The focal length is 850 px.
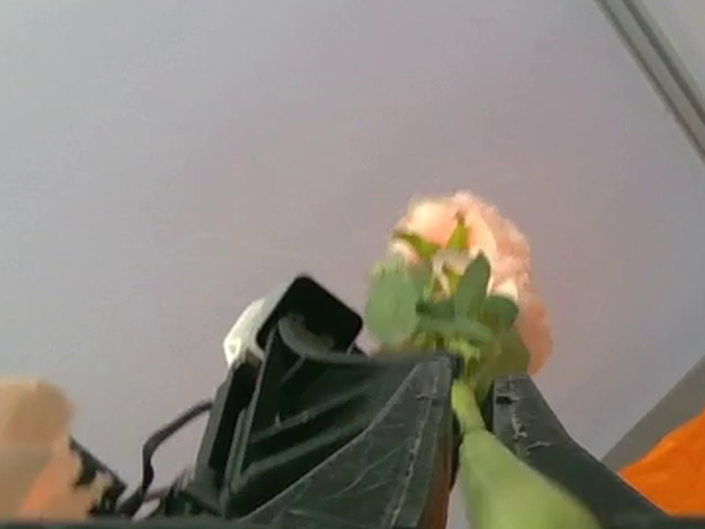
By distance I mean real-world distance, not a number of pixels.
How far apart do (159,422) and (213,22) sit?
36.0 centimetres

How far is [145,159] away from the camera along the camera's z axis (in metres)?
0.78

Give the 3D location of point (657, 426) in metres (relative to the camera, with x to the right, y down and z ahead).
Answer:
(0.288, 0.153, 0.761)

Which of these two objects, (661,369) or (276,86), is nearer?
(276,86)

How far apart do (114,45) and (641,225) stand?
53.1 cm

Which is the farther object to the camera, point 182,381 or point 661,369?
point 661,369

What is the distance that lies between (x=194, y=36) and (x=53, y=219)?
199 mm

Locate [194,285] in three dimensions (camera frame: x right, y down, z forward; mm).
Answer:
(-137, 20, 787)

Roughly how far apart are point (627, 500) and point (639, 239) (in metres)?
0.82

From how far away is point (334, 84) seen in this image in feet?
2.62

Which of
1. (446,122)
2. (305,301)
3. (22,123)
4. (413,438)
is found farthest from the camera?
(446,122)

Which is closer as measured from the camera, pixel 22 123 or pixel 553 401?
pixel 22 123

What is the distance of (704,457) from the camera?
652mm

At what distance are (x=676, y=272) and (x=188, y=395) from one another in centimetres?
50.9

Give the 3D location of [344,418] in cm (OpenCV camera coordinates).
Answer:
(-0.2, 5.1, 27.9)

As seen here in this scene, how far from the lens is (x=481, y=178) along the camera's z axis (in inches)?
32.48

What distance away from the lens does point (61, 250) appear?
0.77 metres

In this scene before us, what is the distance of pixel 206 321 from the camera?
79.0 cm

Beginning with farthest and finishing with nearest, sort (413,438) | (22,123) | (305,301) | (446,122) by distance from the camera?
(446,122) > (22,123) > (305,301) > (413,438)

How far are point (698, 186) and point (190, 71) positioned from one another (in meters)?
0.52

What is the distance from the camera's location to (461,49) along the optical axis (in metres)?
0.82

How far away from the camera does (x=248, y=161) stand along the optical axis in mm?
790

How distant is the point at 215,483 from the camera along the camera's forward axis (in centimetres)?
28.1
